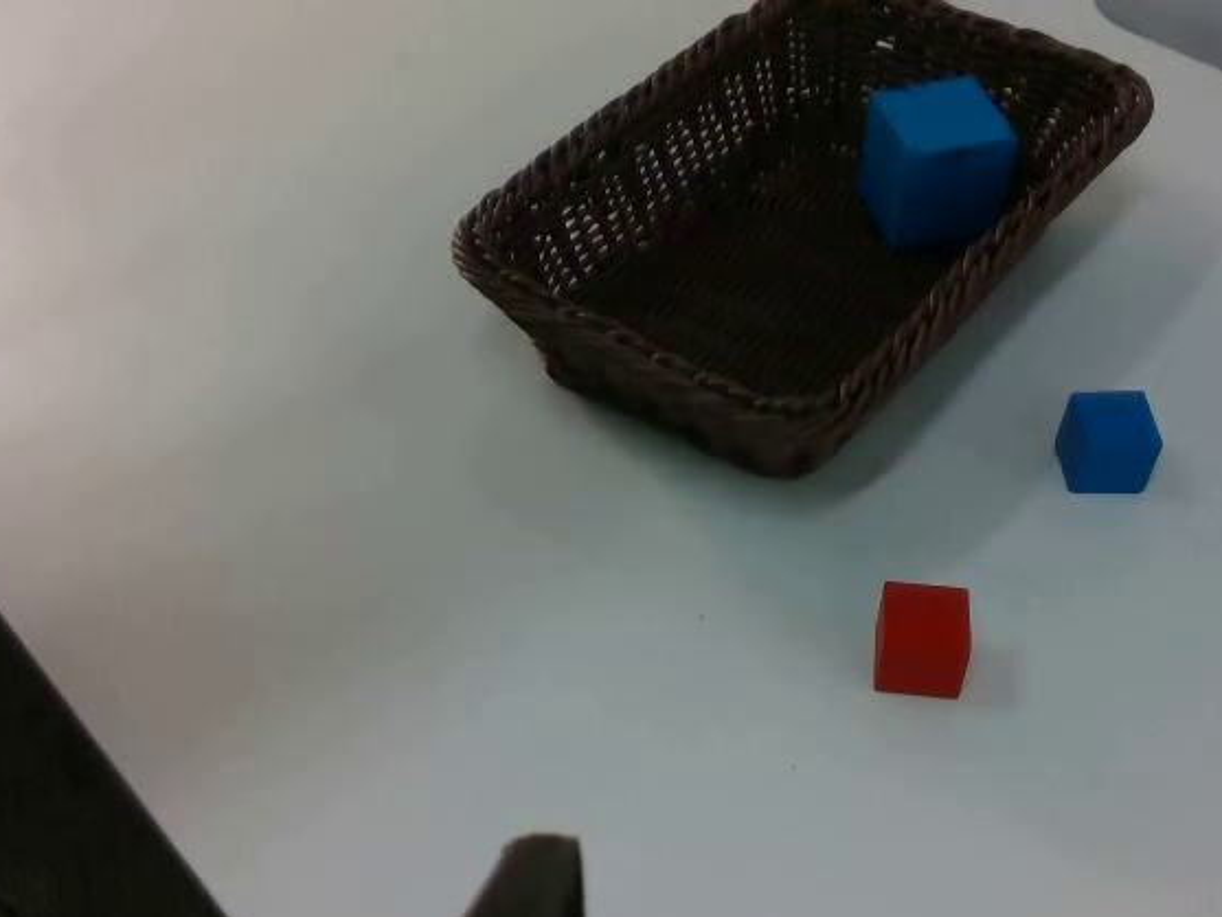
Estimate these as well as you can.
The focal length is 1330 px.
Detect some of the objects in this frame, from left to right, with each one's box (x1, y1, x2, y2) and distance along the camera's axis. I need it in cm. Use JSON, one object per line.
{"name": "brown wicker basket", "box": [454, 0, 1152, 476], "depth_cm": 61.9}
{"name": "blue cube", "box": [858, 77, 1018, 248], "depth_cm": 57.9}
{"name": "red cube", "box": [873, 581, 972, 698], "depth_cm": 45.5}
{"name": "blue cube", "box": [1055, 390, 1163, 494], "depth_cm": 51.3}

